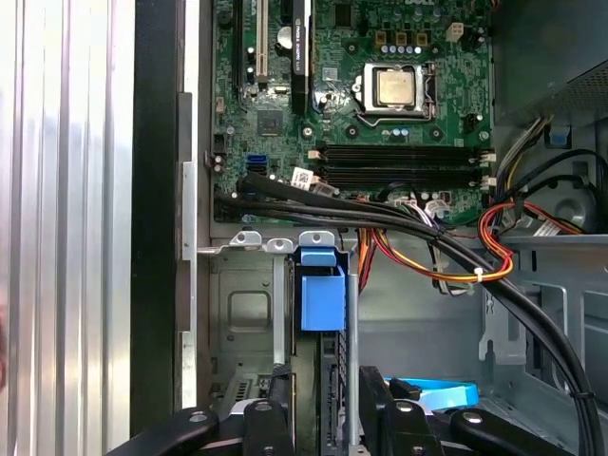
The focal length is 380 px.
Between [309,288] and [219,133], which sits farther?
[219,133]

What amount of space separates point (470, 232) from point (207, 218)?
226 millimetres

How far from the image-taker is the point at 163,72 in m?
0.164

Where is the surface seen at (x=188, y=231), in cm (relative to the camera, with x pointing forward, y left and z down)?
(16.8, 5.2, -0.1)

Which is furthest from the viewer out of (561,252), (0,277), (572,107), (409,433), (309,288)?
(0,277)

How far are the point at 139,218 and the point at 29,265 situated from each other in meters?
0.240

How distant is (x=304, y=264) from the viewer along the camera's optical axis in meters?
0.178

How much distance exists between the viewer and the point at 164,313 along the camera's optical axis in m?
0.161

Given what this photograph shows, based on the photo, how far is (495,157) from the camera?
31.2 cm

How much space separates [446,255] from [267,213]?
13.0cm

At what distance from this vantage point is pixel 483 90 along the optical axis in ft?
1.095

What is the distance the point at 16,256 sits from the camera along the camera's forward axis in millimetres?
327

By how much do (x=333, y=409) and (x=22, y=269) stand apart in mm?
304

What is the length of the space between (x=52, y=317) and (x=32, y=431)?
10.0cm

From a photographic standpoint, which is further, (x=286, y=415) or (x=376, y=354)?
(x=376, y=354)

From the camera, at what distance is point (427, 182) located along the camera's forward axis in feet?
1.051

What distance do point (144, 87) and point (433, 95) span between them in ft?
0.832

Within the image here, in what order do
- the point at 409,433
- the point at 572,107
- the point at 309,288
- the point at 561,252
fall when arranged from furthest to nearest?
the point at 572,107, the point at 561,252, the point at 309,288, the point at 409,433

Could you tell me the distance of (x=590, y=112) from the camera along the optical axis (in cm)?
31.0

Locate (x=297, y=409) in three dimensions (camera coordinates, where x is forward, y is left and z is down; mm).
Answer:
(184, 3, 87)

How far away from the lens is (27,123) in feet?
1.083

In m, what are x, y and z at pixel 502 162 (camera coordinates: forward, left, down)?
(0.331, -0.176, -0.062)

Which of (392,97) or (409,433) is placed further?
(392,97)
